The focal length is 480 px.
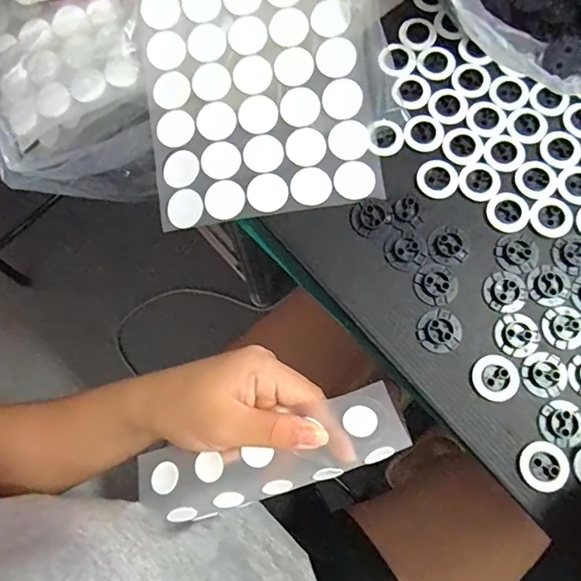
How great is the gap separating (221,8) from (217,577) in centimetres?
38.1

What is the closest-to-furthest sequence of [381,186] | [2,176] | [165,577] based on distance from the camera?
[165,577], [381,186], [2,176]

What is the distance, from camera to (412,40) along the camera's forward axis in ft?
1.178

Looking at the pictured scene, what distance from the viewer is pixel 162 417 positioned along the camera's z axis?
264 mm

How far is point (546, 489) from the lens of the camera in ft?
0.943

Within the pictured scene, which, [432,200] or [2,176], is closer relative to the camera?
[432,200]

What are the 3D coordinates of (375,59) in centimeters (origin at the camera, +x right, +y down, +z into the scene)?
(6.1, -16.6, 34.5)

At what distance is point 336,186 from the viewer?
13.18 inches

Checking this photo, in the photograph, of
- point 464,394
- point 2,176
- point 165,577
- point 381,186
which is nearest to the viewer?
point 165,577

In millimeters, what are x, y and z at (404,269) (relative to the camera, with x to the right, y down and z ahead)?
(77, -14, 322)

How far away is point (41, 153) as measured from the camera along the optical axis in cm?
38.6

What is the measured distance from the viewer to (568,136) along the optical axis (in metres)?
0.340

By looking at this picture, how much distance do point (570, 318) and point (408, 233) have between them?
0.385 ft

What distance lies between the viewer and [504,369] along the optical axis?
11.98 inches

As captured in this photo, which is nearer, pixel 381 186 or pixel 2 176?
pixel 381 186

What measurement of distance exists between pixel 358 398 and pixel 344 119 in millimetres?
198

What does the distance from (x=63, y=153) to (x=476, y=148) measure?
1.043ft

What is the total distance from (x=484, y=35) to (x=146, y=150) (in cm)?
25.0

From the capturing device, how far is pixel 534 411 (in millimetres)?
300

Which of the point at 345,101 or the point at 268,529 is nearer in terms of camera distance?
the point at 345,101

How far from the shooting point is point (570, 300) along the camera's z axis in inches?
12.38

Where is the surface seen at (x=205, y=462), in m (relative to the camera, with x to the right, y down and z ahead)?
(-0.049, 0.099, 0.278)

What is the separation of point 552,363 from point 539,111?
179 mm
